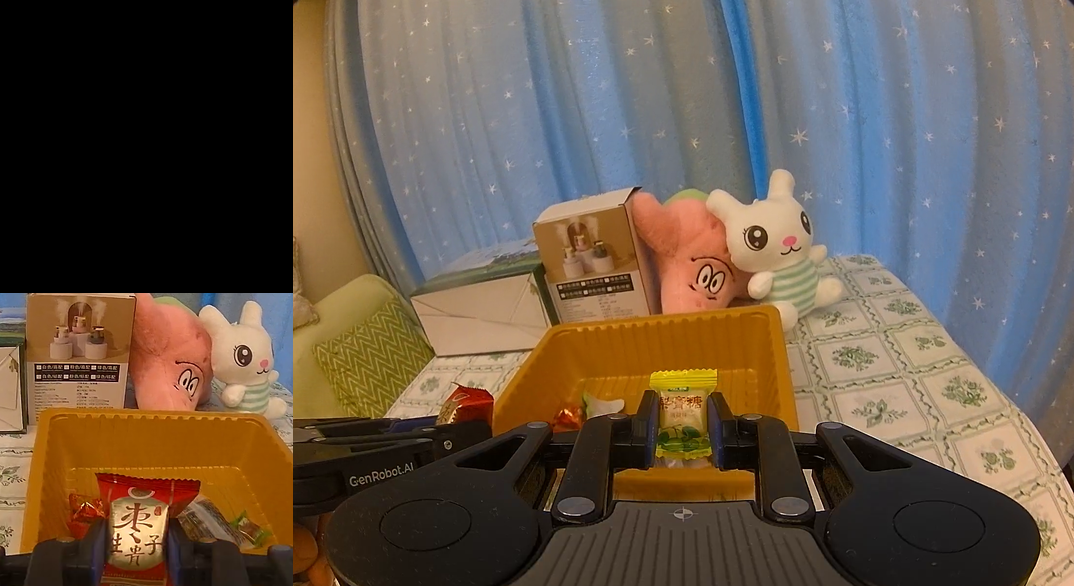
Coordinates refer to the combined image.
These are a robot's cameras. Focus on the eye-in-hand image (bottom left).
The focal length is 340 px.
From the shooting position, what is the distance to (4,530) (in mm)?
301

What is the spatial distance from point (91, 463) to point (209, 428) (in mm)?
145

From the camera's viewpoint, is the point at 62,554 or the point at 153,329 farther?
the point at 153,329

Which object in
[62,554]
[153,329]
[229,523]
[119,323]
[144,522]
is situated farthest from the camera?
[153,329]

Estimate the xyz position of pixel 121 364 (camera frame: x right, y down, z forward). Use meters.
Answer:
(-0.033, -0.098, 0.437)

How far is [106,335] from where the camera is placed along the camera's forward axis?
410mm

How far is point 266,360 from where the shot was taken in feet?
1.525

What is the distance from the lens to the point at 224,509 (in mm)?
368

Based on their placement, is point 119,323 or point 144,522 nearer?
point 144,522

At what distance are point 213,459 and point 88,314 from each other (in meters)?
0.236

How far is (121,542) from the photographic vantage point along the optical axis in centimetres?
13.9

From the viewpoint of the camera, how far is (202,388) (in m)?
0.503

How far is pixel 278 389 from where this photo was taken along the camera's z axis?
2.236ft

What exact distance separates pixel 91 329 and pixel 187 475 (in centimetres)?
21.3

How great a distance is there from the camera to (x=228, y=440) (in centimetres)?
41.5

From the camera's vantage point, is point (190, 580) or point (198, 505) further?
point (198, 505)

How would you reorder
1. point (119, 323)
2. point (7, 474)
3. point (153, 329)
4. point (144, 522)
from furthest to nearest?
point (153, 329), point (119, 323), point (7, 474), point (144, 522)

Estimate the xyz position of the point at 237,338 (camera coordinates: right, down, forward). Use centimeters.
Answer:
(12.6, -13.9, 44.6)

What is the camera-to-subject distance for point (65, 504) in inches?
13.21

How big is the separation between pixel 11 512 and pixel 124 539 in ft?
0.735

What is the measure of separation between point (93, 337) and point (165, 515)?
31.5 cm

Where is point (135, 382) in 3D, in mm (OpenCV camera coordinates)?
(-16, -81, 483)

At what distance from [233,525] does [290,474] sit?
0.085 meters
